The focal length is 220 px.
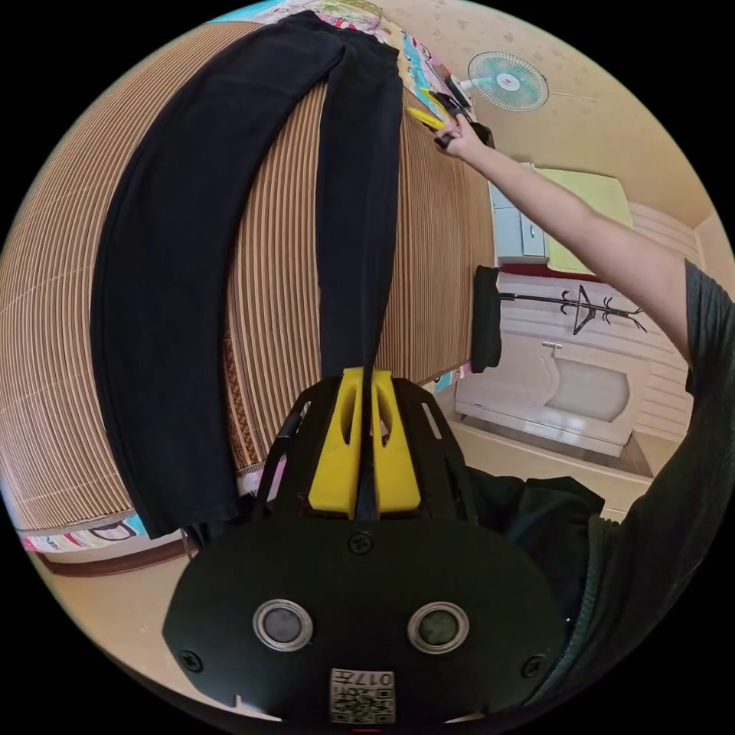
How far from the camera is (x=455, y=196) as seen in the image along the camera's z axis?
48.2cm

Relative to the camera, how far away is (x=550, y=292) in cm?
167.0

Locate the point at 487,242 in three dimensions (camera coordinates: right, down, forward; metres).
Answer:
(0.472, -0.535, 0.703)

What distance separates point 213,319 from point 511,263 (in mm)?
2387

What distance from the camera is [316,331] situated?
28.4 cm

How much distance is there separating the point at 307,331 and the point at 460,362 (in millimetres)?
547

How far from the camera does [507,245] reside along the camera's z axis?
1.489 metres

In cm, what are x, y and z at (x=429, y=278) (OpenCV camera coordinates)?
(13.1, -21.6, 44.9)

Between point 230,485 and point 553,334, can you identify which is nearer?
point 230,485

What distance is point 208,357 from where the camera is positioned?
0.186 m

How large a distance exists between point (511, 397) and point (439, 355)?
244.8 centimetres

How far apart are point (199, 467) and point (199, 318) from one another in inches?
6.43

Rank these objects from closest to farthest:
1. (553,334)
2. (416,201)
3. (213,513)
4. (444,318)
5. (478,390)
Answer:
1. (213,513)
2. (416,201)
3. (444,318)
4. (553,334)
5. (478,390)

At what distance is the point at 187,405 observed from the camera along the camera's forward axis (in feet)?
0.570

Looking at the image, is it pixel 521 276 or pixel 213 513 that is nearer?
pixel 213 513

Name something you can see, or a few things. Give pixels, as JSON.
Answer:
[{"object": "brown striped bamboo mat", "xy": [69, 321]}, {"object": "long black pants", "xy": [168, 291]}]

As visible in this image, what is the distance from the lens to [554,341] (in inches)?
71.37

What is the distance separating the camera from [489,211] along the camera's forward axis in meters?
0.710
